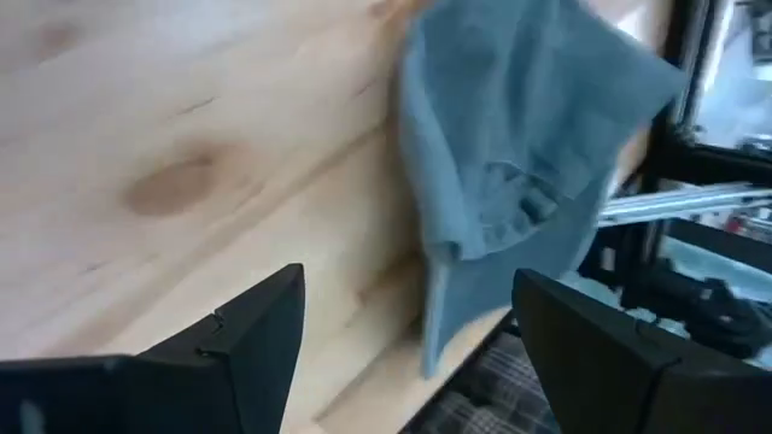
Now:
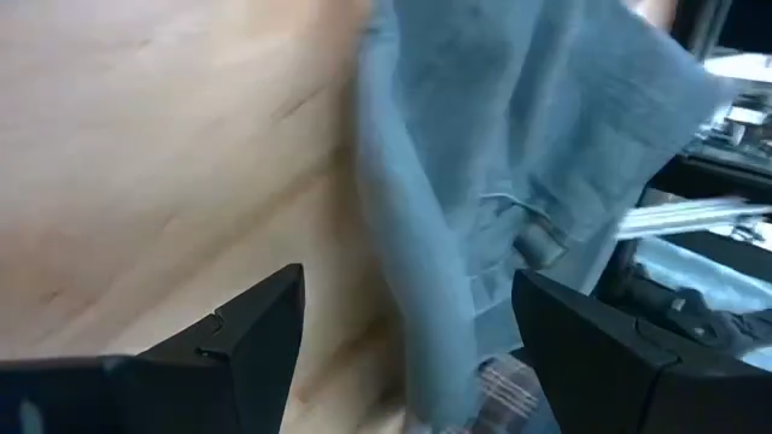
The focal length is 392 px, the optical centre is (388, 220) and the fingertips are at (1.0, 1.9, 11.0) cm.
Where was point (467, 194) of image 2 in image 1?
[475, 157]
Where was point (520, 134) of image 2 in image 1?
[516, 117]
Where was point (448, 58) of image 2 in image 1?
[457, 58]
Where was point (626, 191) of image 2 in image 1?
[604, 157]
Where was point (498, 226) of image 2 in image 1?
[506, 190]
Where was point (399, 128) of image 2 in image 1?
[427, 107]
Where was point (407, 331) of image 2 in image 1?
[430, 271]
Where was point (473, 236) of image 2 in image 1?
[484, 194]
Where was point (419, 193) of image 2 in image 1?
[440, 154]
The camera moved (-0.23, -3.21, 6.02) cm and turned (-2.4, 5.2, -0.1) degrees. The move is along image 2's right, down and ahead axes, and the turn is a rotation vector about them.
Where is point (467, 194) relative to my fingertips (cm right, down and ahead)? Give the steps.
In image 1: (475, 157)
Lens distortion: small
Without the rotation = (475, 157) rotated by (2.4, -5.2, 0.1) degrees = (439, 141)
Parallax in y = 141 − 194 = -53 px
Pixels from centre = 141 − 220 = -79 px
Depth = (focal length × move down − pixels from centre × move ahead) / parallax = (392 × (-3.21) − (-79) × 6.02) / (-53) = (-1258.32 − (-475.58)) / (-53) = -782.74 / (-53) = 14.8 cm
Right of the camera = (x − centre x) × depth / focal length = (467 − 388) × 14.8 / 392 = 3.0 cm
Down from the camera = (y − centre y) × depth / focal length = (194 − 220) × 14.8 / 392 = -1.0 cm
Offset = (right, down, depth) − fingertips = (3.0, -1.0, 14.8) − (1.0, 1.9, 11.0) = (2.0, -2.9, 3.8) cm
Is that point where the fingertips would close? no
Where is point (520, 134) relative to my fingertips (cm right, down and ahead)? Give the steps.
In image 1: (516, 117)
Lens distortion: small
Without the rotation = (516, 117) rotated by (2.4, -5.2, 0.1) degrees = (479, 102)
Parallax in x = 479 − 520 = -41 px
Pixels from centre = 479 − 388 = 91 px
Depth = (focal length × move right − pixels from centre × move ahead) / parallax = (392 × (-0.23) − 91 × 6.02) / (-41) = (-90.16 − 547.82) / (-41) = -637.98 / (-41) = 15.6 cm
Right of the camera = (x − centre x) × depth / focal length = (520 − 388) × 15.6 / 392 = 5.3 cm
Down from the camera = (y − centre y) × depth / focal length = (134 − 220) × 15.6 / 392 = -3.4 cm
Offset = (right, down, depth) − fingertips = (5.3, -3.4, 15.6) − (1.0, 1.9, 11.0) = (4.3, -5.3, 4.6) cm
Is that point where the fingertips would close? no
